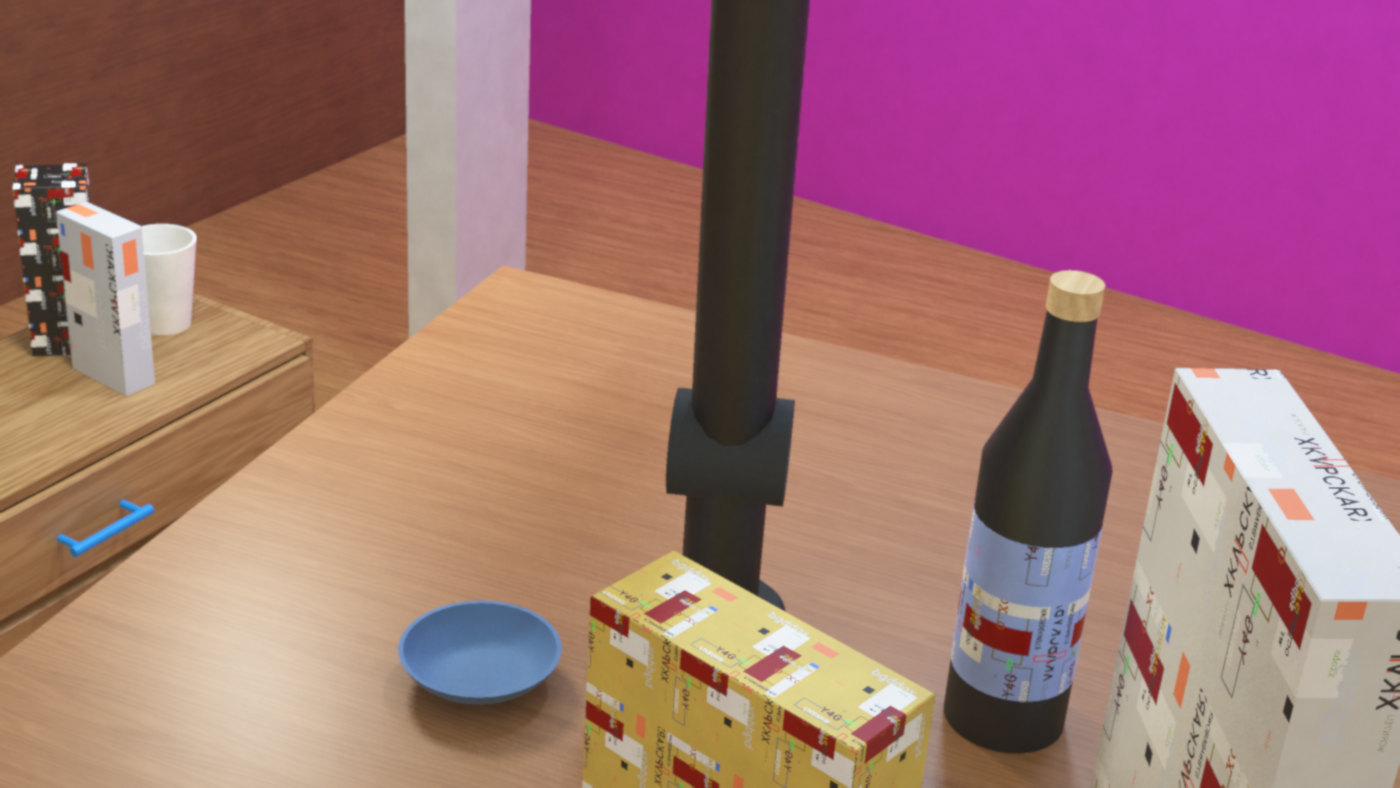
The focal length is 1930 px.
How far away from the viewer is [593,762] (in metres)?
0.978

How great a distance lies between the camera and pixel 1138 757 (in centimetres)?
104.6

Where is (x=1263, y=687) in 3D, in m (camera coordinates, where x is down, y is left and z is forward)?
(0.133, -0.256, 0.876)

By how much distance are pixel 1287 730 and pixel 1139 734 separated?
201mm

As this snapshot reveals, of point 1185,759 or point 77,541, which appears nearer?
point 1185,759

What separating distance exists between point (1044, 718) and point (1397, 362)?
278.9 centimetres

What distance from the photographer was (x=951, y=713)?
1.197m

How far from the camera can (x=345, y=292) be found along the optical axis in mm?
3745

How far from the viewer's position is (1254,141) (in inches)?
145.44

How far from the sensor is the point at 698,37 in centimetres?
428.5

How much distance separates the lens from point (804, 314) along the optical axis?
3784mm

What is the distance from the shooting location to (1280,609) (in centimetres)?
85.8

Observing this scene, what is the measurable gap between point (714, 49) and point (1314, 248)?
9.675 ft

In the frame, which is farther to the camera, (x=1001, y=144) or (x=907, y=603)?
(x=1001, y=144)

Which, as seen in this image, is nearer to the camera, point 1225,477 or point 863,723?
point 863,723

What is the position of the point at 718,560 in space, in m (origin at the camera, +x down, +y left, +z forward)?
(0.103, -0.011, 1.197)

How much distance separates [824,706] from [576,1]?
3721mm
